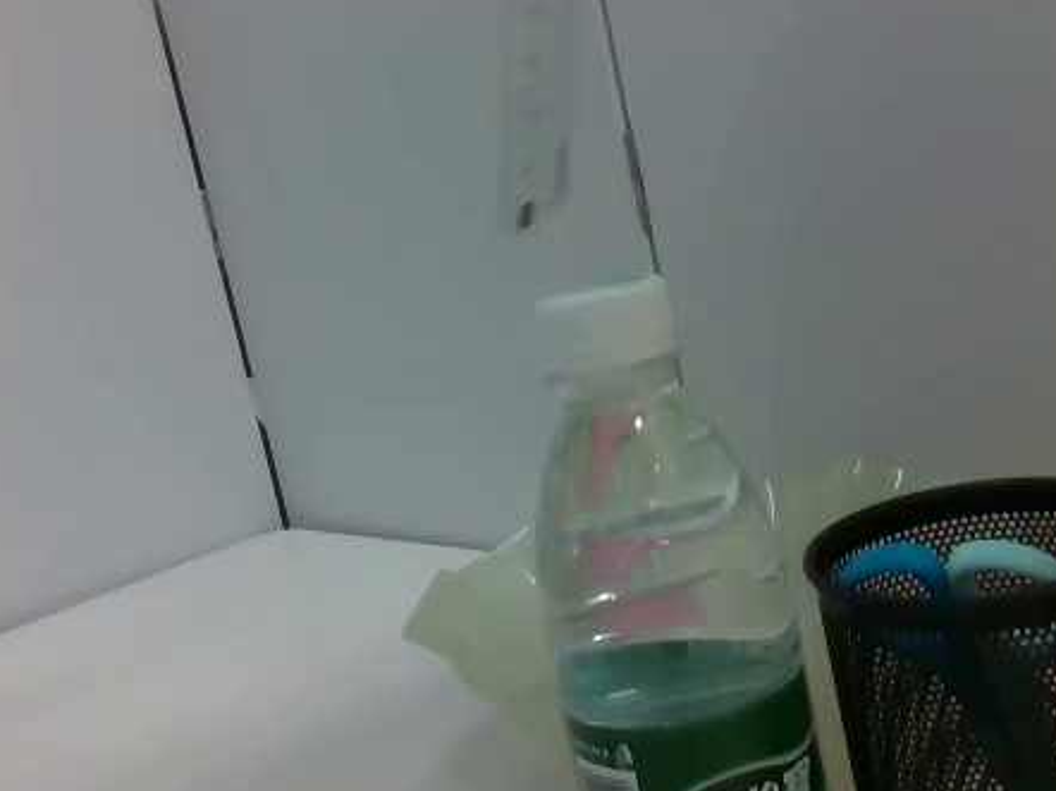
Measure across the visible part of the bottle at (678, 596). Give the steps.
Physical size: about 5.7 cm
Edges: (548, 621), (788, 576)
Apparent size = sqrt((788 - 548)^2 + (621 - 576)^2) = 244 px
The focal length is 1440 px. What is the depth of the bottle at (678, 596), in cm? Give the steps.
Distance from the camera = focal length * physical size / apparent size = 1440 * 5.7 / 244 = 33.6 cm
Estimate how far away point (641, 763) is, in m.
0.329
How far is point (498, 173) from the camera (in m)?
0.717
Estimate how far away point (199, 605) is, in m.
0.824
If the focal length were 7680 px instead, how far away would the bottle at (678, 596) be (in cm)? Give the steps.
Distance from the camera = focal length * physical size / apparent size = 7680 * 5.7 / 244 = 179.4 cm
